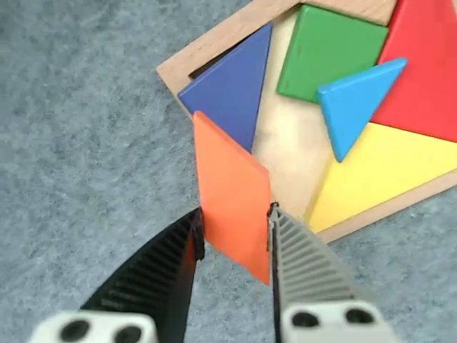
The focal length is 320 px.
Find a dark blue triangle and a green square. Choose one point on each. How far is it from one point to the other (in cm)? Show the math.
Dark blue triangle: pixel (232, 92), depth ≈ 13.3 cm
Green square: pixel (328, 53), depth ≈ 12.9 cm
Difference in the image plane ≈ 4.1 cm
Depth difference = 13.3 - 12.9 = 0.4 cm
Straight-line distance = sqrt(difference in the image plane^2 + depth difference^2) = sqrt(4.1^2 + 0.4^2) = 4.1 cm
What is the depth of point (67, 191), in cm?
17.0
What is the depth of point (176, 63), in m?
0.133
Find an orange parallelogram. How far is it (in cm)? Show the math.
Pixel: (229, 179)
Edge pixels: (200, 201), (270, 194)
Apparent size = sqrt((270 - 200)^2 + (201 - 194)^2) = 70 px
Real size ≈ 3.0 cm
Depth = focal length * real size / apparent size = 320 * 3.0 / 70 = 13.7 cm
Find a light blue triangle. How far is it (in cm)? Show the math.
Pixel: (353, 100)
Edge pixels: (331, 82), (375, 112)
Apparent size = sqrt((375 - 331)^2 + (112 - 82)^2) = 53 px
Real size ≈ 2.2 cm
Depth = focal length * real size / apparent size = 320 * 2.2 / 53 = 13.3 cm
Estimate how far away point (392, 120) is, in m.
0.142
